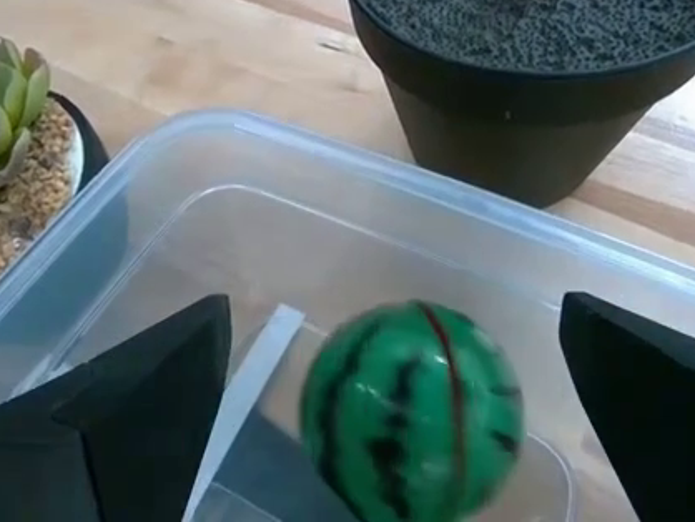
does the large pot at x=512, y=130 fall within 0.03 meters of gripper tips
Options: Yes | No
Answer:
No
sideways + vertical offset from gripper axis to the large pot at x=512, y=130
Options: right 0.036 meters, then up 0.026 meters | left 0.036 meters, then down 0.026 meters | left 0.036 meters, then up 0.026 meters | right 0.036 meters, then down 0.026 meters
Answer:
right 0.036 meters, then up 0.026 meters
